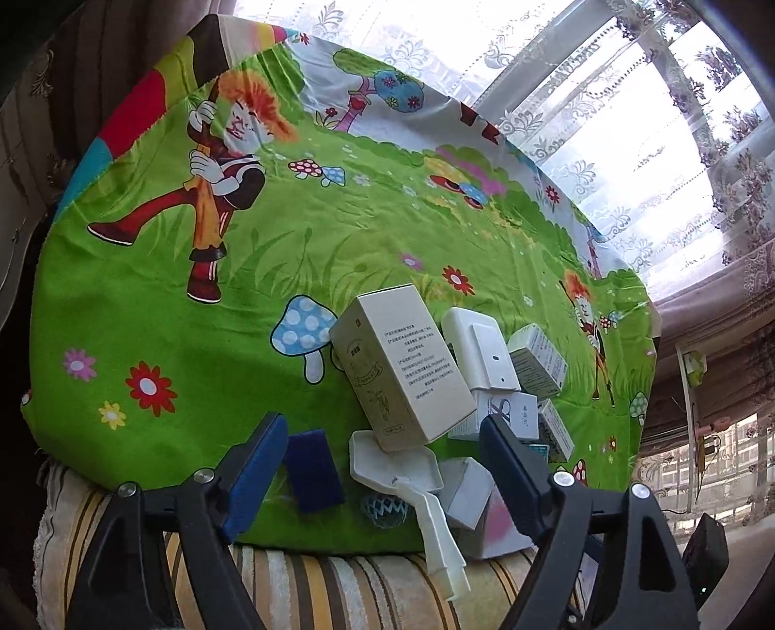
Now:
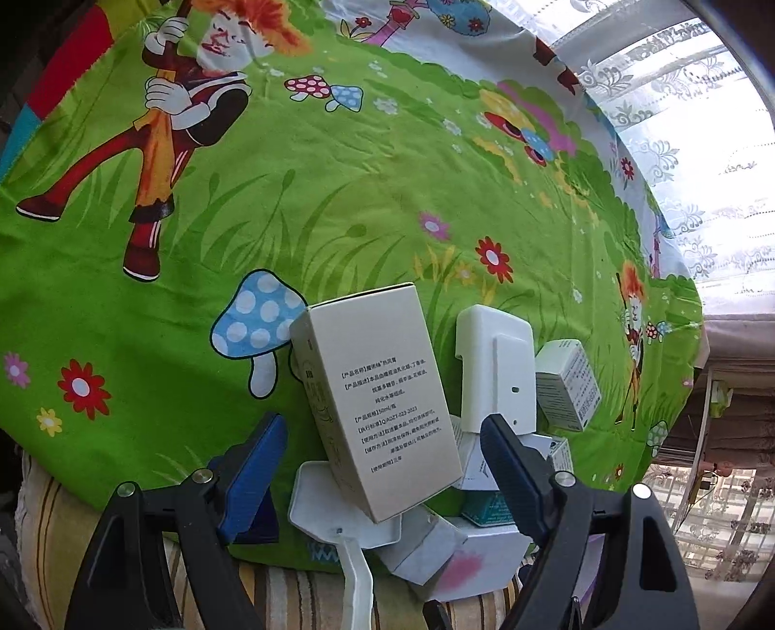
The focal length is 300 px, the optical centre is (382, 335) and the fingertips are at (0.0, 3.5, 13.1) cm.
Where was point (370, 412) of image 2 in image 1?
[406, 357]
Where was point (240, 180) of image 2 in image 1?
[274, 234]
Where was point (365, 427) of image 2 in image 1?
[406, 367]
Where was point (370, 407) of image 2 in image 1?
[405, 354]
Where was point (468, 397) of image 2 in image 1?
[463, 368]
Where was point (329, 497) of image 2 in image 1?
[379, 458]
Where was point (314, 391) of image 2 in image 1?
[361, 361]
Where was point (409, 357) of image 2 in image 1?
[421, 325]
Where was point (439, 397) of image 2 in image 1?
[445, 350]
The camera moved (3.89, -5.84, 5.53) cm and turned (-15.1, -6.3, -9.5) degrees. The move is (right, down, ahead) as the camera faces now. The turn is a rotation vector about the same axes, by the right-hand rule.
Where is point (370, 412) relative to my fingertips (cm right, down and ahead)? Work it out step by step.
Same point in image 1: (406, 357)
Lens distortion: small
With the camera's turn undone = (406, 357) rotated by (15.1, 6.3, 9.5) degrees = (443, 284)
Shift in y = 284 − 412 = -128 px
Pixels from centre = 284 − 335 = -51 px
Depth = (focal length × move down − pixels from centre × move ahead) / shift = (300 × (-5.84) − (-51) × 5.53) / (-128) = (-1752 − (-282.03)) / (-128) = -1469.97 / (-128) = 11.5 cm
Right of the camera = (x − centre x) × depth / focal length = (370 − 382) × 11.5 / 300 = -0.5 cm
Down from the camera = (y − centre y) × depth / focal length = (412 − 335) × 11.5 / 300 = 3.0 cm
Offset = (right, down, depth) − fingertips = (-0.5, 3.0, 11.5) − (0.0, 3.5, 13.1) = (-0.5, -0.5, -1.6) cm
Would closing now pinch that exact spot? yes
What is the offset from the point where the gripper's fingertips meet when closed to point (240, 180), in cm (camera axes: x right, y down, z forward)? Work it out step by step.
Same point in image 1: (274, 234)
Lens distortion: too large to triangulate
Estimated depth ≈ 14.7 cm
Right of the camera ≈ -8.5 cm
Down from the camera ≈ -9.3 cm
Offset = (right, down, depth) − fingertips = (-8.5, -9.3, 14.7) − (0.0, 3.5, 13.1) = (-8.5, -12.8, 1.6) cm
Would closing now pinch that exact spot? no
